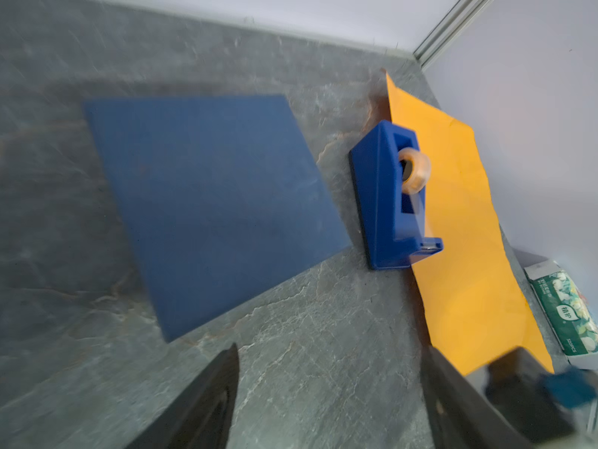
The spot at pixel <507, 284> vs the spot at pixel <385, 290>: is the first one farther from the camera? Yep
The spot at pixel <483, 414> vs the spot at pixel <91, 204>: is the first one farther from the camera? Nope
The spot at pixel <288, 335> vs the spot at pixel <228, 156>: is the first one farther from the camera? Yep
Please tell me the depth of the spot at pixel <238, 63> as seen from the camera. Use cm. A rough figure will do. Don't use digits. Thirty centimetres
